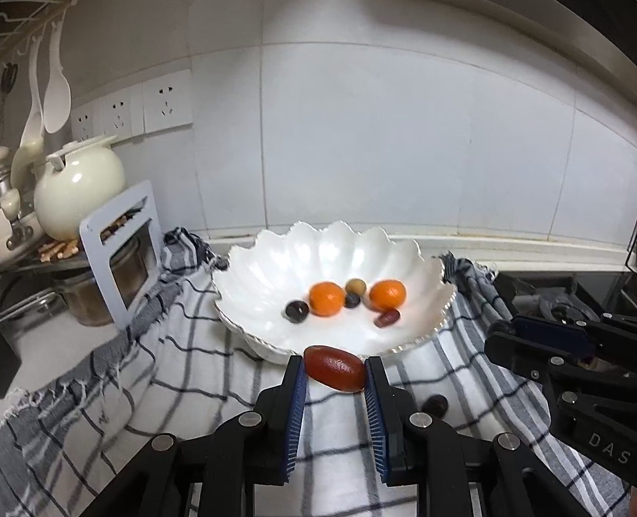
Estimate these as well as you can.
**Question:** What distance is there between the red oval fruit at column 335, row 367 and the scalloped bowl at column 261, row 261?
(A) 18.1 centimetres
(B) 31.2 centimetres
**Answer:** B

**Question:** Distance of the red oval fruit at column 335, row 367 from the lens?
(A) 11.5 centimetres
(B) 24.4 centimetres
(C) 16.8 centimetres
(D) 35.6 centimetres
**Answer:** A

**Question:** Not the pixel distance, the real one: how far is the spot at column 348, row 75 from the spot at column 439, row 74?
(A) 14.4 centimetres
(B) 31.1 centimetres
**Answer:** A

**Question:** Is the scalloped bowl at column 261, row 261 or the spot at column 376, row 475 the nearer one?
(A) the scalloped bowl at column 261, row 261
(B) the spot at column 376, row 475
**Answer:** B

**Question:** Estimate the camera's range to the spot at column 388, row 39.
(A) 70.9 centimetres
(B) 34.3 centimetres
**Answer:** B

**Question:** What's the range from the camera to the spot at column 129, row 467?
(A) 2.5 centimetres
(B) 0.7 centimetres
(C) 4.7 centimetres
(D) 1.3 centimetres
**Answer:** C

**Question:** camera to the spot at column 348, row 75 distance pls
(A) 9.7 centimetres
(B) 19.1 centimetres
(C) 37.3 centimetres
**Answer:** C

